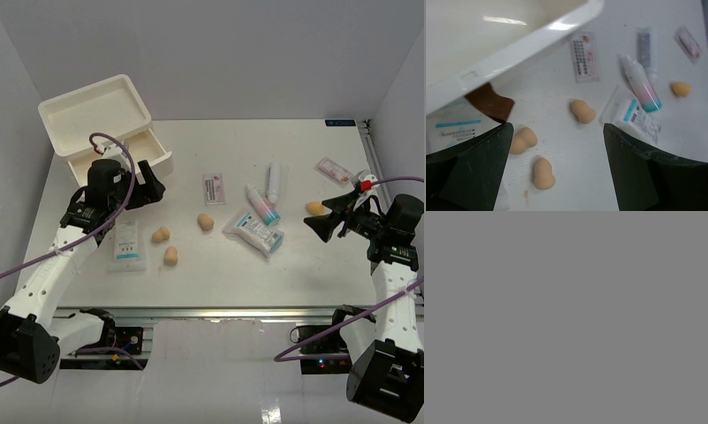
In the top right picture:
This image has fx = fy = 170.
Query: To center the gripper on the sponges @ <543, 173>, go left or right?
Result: left
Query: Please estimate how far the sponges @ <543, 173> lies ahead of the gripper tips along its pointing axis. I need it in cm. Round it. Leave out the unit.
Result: 2
